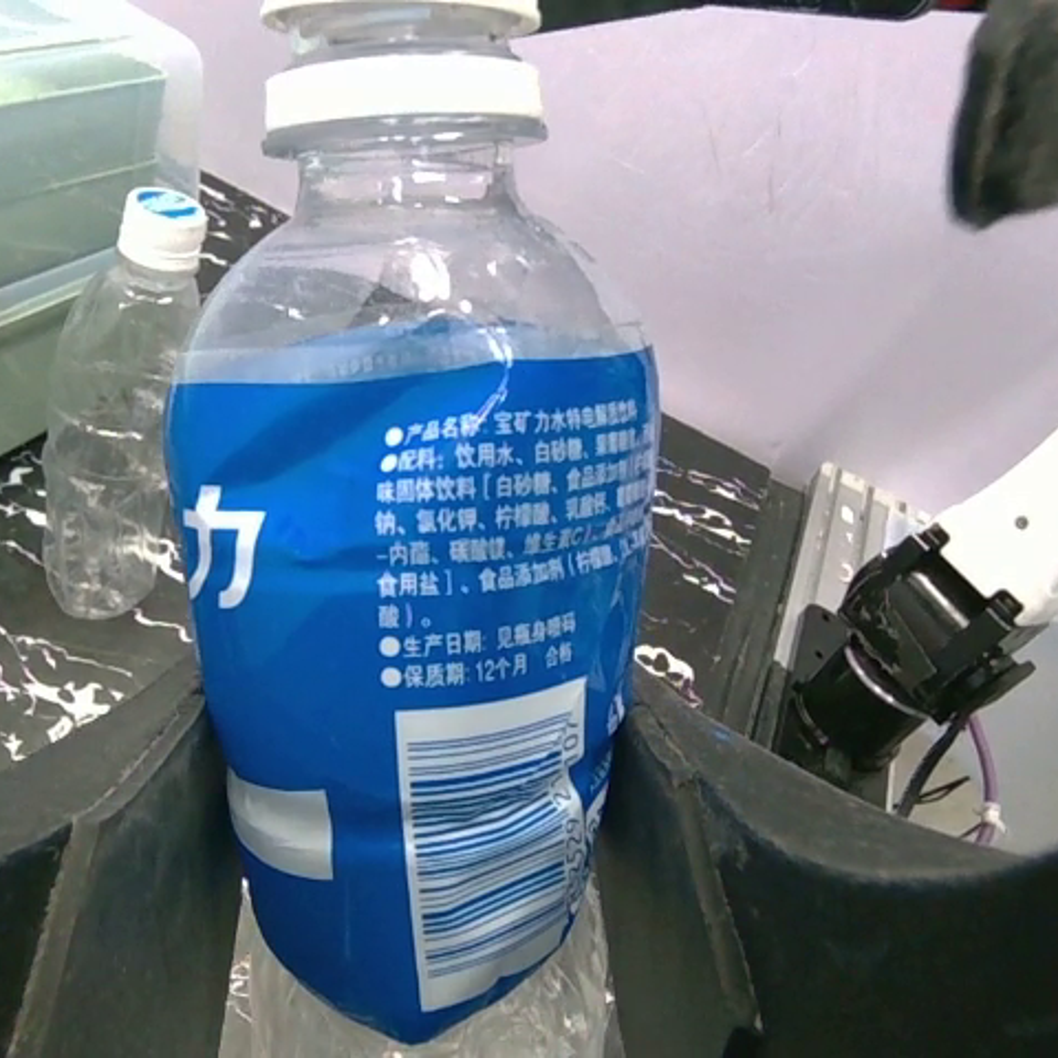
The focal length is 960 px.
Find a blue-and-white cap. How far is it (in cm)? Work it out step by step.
Position in the image: (162, 219)
Edges: (122, 220), (204, 238)
Apparent span = √((204 − 122)² + (238 − 220)²) = 84 px
Actual span ≈ 3.1 cm
Distance = focal length × actual span ÷ apparent span = 960 × 3.1 ÷ 84 = 35.4 cm
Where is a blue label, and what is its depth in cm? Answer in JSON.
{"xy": [415, 508], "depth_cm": 8.8}
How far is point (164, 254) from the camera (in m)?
0.368
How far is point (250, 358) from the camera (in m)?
0.094
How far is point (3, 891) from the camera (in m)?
0.060
